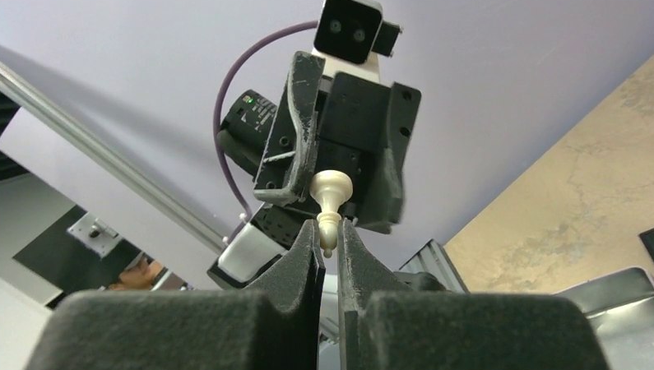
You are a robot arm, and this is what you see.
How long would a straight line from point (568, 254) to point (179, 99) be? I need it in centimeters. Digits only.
68.6
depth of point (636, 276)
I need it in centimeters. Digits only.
33.1
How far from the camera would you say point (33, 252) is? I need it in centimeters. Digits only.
97.0
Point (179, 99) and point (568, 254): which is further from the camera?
point (179, 99)
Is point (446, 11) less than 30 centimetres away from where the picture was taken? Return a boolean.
False
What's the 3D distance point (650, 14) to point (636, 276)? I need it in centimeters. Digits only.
52.4
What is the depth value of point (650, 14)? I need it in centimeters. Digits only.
59.4
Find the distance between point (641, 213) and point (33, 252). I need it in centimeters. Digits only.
130.6
